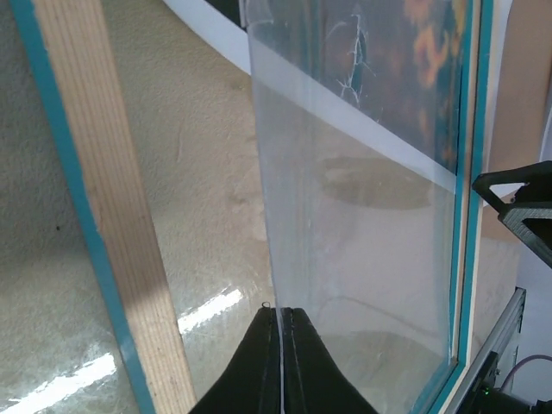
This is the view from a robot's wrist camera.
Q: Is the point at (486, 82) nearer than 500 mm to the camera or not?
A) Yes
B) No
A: A) Yes
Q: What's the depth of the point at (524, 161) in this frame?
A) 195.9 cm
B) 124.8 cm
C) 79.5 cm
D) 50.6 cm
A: D) 50.6 cm
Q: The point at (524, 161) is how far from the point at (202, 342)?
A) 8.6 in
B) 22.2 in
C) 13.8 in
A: B) 22.2 in
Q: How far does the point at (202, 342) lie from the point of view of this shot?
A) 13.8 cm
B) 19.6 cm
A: A) 13.8 cm
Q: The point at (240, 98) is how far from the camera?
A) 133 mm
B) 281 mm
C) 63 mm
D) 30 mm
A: A) 133 mm
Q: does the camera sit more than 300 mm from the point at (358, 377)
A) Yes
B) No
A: B) No
